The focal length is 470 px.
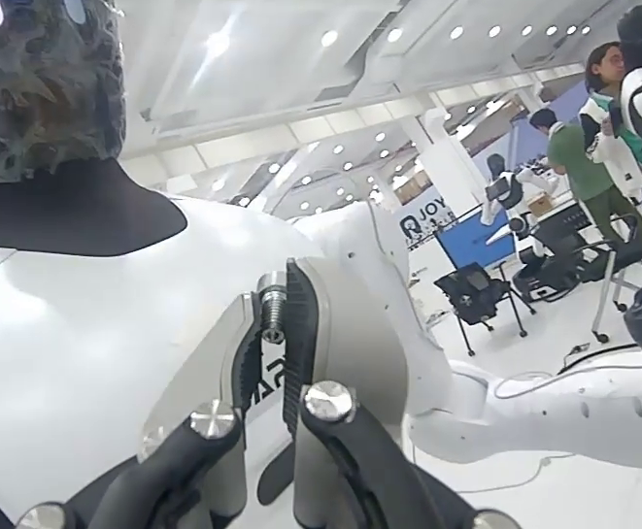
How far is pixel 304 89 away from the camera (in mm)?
5759

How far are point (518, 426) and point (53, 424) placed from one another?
0.513m

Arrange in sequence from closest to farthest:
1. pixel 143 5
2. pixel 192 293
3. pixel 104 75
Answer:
pixel 192 293 < pixel 104 75 < pixel 143 5

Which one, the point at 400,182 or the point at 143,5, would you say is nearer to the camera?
the point at 143,5

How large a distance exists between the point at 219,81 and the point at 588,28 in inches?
230.14

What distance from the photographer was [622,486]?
2.131 m

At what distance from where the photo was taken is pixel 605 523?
1972 millimetres

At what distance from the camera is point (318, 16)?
483.2cm

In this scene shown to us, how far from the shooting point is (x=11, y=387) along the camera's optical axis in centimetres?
18.9

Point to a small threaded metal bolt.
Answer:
(273,294)

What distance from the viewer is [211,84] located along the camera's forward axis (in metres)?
4.755

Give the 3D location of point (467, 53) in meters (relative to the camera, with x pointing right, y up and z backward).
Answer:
(2.102, 2.963, -7.012)

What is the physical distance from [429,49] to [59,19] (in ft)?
23.209

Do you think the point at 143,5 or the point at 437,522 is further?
the point at 143,5

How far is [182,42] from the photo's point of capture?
4020mm

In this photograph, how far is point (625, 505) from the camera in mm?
2018

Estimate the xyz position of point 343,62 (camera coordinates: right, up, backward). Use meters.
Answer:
(0.310, 2.400, -5.756)

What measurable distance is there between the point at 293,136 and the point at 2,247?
600.4 centimetres
